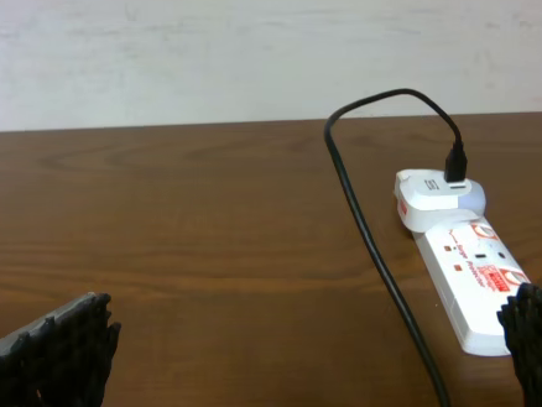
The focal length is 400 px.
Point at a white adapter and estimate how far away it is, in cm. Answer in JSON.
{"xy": [477, 272], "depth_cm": 29.9}
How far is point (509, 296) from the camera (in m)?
0.28
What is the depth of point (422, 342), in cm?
27.8
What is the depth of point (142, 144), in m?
0.57
